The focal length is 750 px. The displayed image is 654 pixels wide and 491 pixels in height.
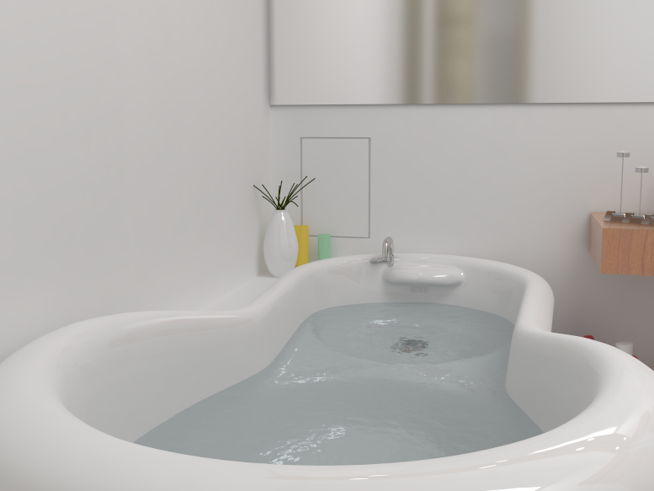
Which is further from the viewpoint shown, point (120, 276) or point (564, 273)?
point (564, 273)

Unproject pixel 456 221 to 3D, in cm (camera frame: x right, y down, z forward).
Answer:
(42, -8, 240)

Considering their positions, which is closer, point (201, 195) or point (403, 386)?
point (403, 386)

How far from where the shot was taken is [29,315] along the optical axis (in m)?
1.30

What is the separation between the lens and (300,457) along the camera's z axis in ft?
4.09

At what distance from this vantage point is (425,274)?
2.25m

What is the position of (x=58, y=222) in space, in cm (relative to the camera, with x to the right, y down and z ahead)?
(-49, -4, 137)

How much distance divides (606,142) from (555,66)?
0.28 m

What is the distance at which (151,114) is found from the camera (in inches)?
66.7

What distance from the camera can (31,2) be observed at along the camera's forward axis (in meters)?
1.26

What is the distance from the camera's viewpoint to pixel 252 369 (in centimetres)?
165

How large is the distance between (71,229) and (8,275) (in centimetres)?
19

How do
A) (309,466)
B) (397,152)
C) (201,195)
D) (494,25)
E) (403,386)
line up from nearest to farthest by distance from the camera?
(309,466), (403,386), (201,195), (494,25), (397,152)

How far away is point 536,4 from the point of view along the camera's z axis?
223 centimetres

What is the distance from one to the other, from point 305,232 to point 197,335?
104cm

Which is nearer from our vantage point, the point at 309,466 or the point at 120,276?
the point at 309,466

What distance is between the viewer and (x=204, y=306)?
203 cm

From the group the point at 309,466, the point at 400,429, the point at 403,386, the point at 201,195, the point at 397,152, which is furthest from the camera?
the point at 397,152

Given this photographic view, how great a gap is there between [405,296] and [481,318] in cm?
29

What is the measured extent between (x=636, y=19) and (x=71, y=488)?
2.05 m

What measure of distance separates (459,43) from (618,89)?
50 centimetres

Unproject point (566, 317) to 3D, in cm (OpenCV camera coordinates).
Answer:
(76, 23, 237)

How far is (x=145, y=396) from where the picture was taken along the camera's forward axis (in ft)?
4.50
